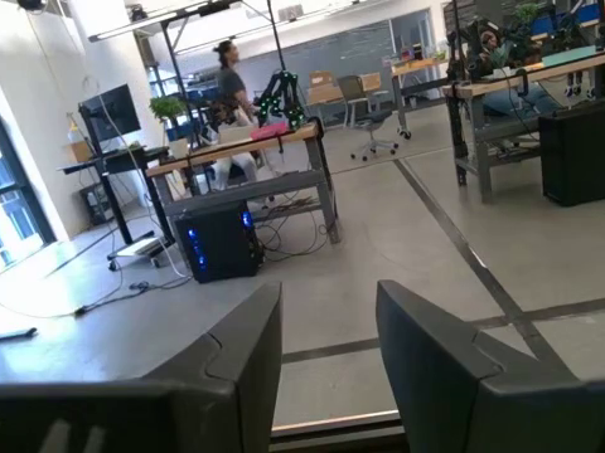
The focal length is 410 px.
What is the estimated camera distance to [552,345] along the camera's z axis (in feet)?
4.67

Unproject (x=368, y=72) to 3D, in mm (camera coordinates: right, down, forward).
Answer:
(793, -1853, 4907)

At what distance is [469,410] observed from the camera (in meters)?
0.06

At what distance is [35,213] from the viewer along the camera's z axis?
4558 mm

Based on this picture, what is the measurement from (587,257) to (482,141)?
1.36m

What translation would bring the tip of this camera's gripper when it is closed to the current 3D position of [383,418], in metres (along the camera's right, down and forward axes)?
(0.051, 0.123, 0.191)

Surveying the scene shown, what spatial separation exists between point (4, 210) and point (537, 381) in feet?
17.28

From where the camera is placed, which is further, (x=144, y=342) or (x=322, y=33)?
(x=322, y=33)

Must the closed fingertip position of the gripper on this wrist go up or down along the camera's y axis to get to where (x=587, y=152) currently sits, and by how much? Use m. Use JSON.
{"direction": "up", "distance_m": 0.442}

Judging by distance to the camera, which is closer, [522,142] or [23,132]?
[522,142]

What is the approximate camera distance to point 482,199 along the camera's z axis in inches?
114.24

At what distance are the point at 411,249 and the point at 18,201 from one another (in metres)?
4.27

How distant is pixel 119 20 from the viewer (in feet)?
15.77

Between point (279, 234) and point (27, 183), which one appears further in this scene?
point (27, 183)

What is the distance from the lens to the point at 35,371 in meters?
2.16

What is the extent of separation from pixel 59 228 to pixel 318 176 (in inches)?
131.15

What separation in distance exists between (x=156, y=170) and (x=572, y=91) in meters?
3.36

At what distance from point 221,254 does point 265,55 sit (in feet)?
8.96

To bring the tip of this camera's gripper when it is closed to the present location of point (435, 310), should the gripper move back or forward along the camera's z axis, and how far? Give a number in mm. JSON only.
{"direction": "back", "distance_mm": 23}

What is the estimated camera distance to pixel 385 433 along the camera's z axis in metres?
0.29

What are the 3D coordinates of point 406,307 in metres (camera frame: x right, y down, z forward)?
(0.022, 0.017, 0.086)

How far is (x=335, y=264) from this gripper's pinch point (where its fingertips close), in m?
2.42

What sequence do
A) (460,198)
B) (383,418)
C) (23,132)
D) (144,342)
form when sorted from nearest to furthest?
(383,418), (144,342), (460,198), (23,132)

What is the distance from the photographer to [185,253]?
2.82 m

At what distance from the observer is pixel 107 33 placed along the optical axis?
4.79 meters

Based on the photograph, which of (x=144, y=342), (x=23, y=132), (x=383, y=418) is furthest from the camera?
(x=23, y=132)

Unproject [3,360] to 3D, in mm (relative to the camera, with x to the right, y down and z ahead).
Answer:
(-1787, 801, 2379)
